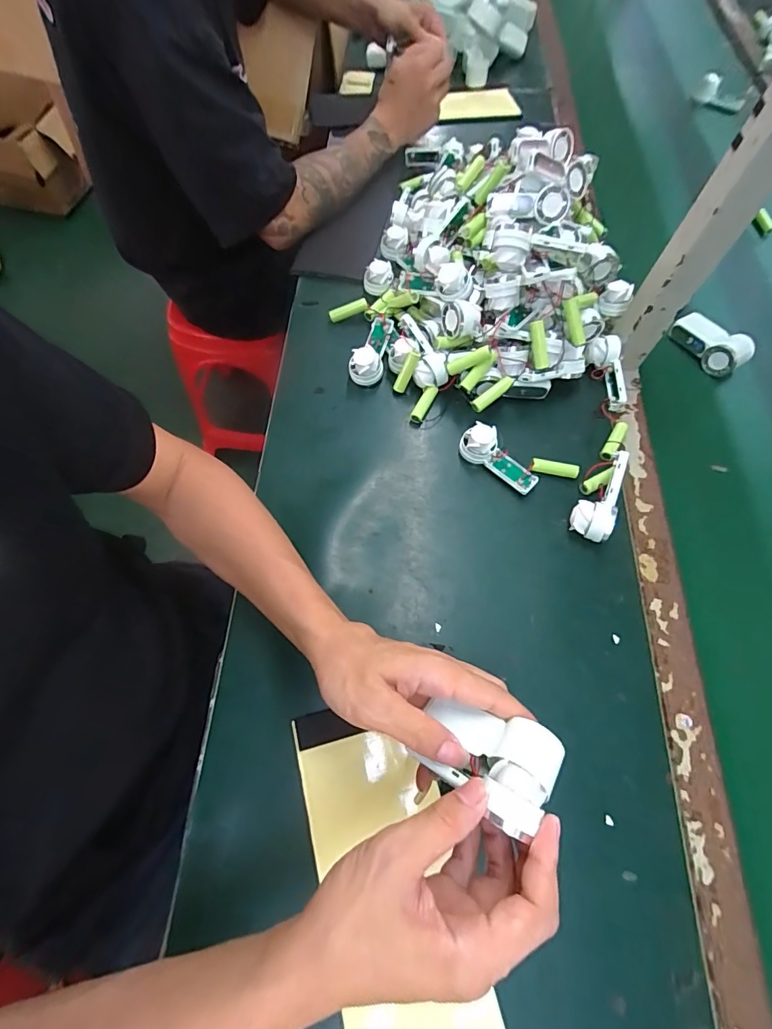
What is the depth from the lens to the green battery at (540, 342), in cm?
49.0
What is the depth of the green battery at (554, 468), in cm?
49.6
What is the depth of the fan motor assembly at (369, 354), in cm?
55.2
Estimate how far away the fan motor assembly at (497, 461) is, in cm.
49.2
